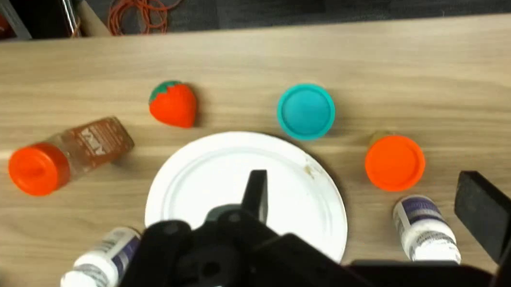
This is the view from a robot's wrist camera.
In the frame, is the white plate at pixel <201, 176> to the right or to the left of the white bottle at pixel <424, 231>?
Left.
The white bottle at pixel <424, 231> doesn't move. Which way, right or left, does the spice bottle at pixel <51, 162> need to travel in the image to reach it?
Right.
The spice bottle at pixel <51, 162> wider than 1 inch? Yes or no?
Yes.
